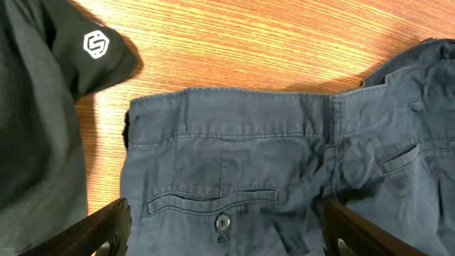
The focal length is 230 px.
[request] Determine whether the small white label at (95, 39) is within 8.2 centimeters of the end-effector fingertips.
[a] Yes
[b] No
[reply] [b]
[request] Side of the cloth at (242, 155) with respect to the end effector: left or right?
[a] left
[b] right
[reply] [b]
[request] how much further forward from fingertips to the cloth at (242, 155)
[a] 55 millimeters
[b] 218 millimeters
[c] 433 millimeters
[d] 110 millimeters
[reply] [d]
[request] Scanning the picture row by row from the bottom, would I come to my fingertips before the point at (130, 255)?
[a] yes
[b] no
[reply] [b]
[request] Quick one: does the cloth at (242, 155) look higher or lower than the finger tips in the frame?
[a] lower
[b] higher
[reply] [b]
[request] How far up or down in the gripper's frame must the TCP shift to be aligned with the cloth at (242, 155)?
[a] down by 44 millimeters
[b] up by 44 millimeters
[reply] [a]
